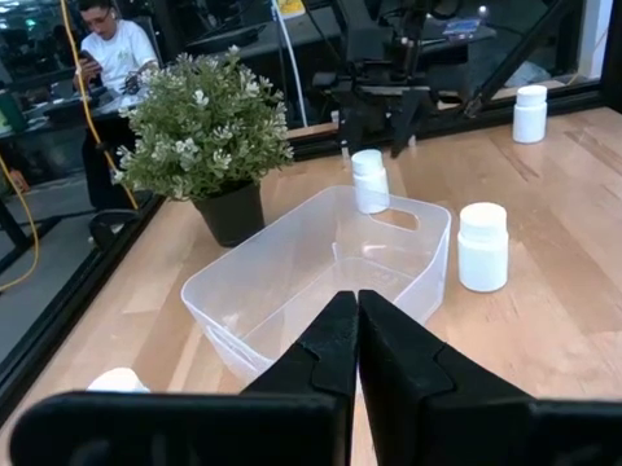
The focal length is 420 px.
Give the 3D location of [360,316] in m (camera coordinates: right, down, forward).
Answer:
(0.010, 0.018, 0.089)

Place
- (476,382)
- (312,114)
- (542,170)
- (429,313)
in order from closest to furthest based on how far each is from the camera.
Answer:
1. (476,382)
2. (429,313)
3. (542,170)
4. (312,114)

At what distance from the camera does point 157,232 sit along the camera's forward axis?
23.49 inches

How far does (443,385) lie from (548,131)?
667 mm

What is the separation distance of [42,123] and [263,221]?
1868 millimetres

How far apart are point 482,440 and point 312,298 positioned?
36.9cm

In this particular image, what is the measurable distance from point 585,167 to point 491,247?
262 mm

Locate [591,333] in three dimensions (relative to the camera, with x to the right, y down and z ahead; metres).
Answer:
(0.206, 0.074, 0.309)

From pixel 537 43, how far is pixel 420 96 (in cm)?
27.9

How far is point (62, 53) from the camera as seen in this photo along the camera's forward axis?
10.337ft

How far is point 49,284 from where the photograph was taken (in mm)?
2165

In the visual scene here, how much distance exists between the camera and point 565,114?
0.651 metres

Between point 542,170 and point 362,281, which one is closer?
point 362,281

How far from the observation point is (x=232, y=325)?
15.01 inches

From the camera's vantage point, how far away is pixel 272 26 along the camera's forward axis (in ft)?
3.546

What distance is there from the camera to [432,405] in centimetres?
5.5

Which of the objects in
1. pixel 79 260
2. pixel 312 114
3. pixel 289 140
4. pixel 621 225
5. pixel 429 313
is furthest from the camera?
pixel 79 260

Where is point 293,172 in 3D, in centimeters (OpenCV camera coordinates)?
(-2.9, -9.7, 67.5)

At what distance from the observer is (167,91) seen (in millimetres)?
408

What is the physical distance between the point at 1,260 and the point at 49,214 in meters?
0.540

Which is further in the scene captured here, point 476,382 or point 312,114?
point 312,114

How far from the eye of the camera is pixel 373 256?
0.424 m

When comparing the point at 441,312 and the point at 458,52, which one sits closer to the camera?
the point at 441,312
